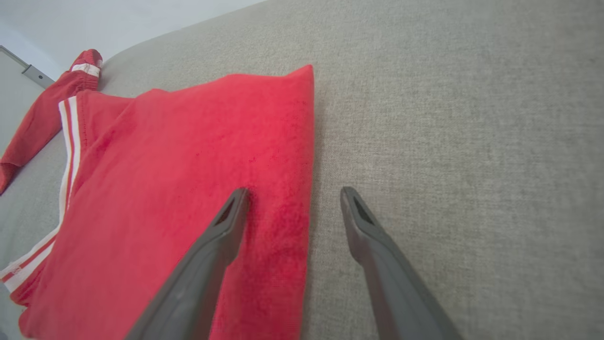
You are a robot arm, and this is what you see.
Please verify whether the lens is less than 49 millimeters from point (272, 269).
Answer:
no
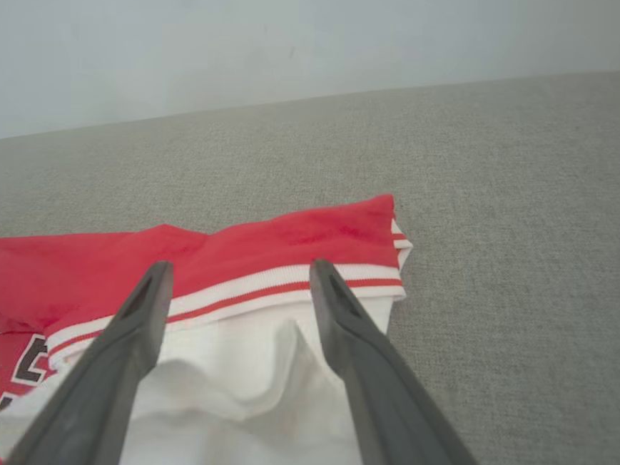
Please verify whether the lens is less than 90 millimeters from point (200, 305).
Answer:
no
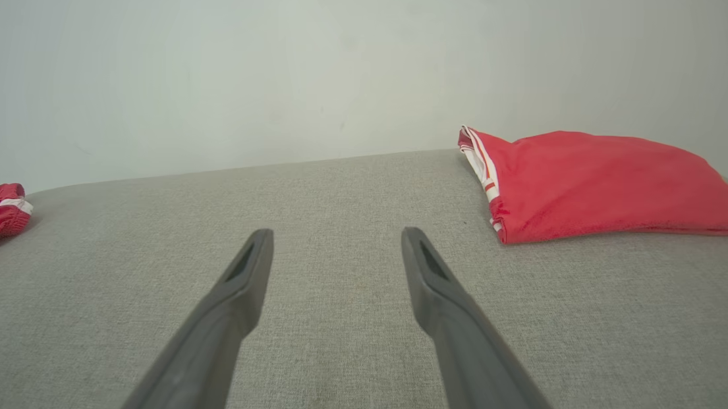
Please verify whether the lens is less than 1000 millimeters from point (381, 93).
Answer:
yes
